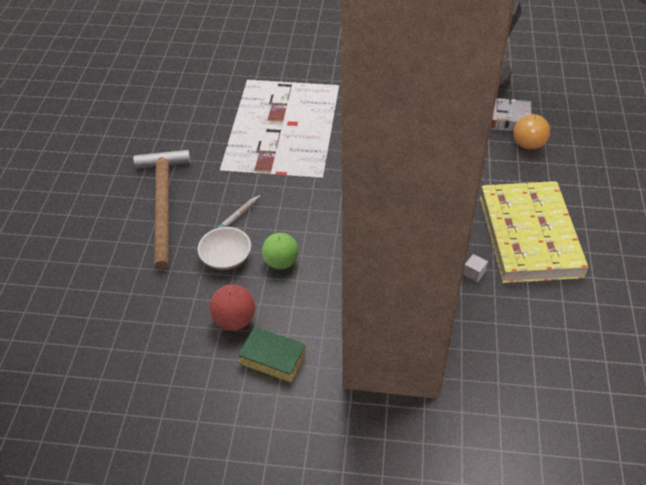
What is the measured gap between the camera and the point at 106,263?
54.86 inches

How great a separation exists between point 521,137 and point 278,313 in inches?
24.52

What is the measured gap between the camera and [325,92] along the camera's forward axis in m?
1.706

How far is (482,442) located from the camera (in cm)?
114.9

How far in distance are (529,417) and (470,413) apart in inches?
3.54

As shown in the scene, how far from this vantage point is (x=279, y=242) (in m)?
1.340

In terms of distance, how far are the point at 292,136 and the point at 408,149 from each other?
0.820 meters

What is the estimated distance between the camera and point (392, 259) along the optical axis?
95.9 centimetres

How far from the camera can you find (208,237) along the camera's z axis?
1.401m

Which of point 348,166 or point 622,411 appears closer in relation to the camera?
point 348,166

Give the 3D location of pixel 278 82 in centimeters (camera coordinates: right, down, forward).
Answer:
(-10.2, -36.3, 173.3)

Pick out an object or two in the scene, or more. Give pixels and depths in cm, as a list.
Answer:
- sponge (272, 354): 122.5 cm
- box (509, 113): 160.3 cm

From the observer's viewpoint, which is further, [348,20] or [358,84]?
[358,84]

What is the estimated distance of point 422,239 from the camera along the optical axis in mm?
923

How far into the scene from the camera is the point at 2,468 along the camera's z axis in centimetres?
113.8

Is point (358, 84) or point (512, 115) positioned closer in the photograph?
point (358, 84)

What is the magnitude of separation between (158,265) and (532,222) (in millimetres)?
684

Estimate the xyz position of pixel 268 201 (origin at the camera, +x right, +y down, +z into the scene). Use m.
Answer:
(-0.106, -0.080, 1.488)
